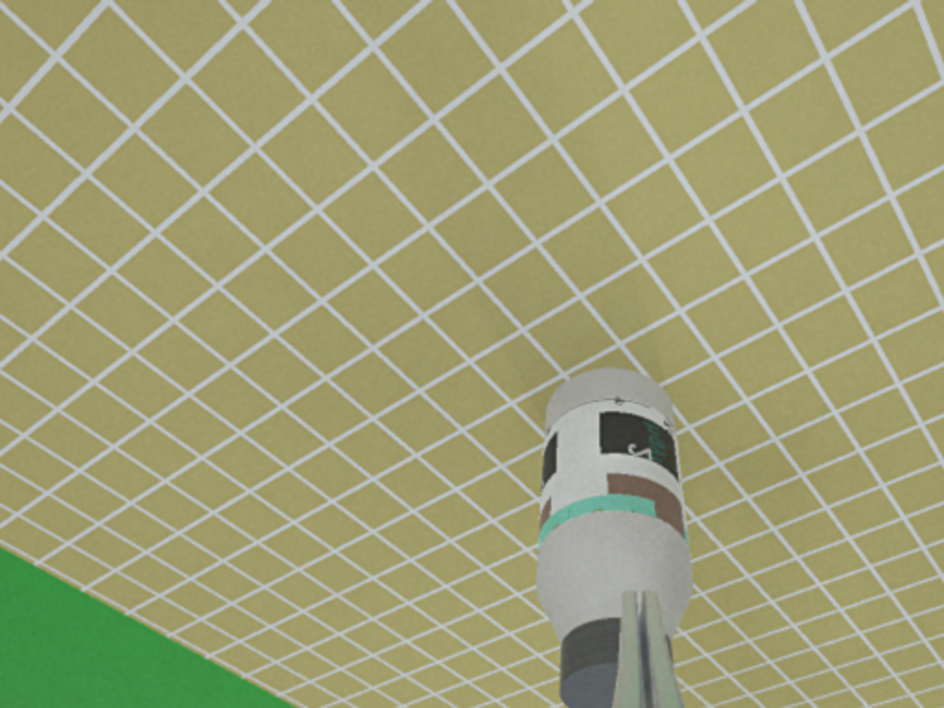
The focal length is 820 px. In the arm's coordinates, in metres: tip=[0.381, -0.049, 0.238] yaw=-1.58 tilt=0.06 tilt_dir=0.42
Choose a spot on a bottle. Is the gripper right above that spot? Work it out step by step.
Bottle: pixel (609, 524)
Spot straight below the gripper: (615, 189)
Error right in the image ~ -0.001 m
Error up in the image ~ -0.063 m
Image right, in the arm's axes = (cos(yaw), sin(yaw)) = (cos(-1.58), sin(-1.58)) = (-0.009, -1.000)
Image up, in the arm's axes = (-sin(yaw), cos(yaw)) = (1.000, -0.009)
Move = error right * image right + error up * image up = -0.001 * (-0.009, -1.000) + (-0.063) * (1.000, -0.009) = (-0.063, 0.002) m
Target = tip + move = (0.381, -0.049) + (-0.063, 0.002) = (0.318, -0.047) m
Distance to move = sqrt((-0.063)**2 + 0.002**2) = 0.063 m
Lined up (within 0.02 m)? 0.063 >= 0.02, so no
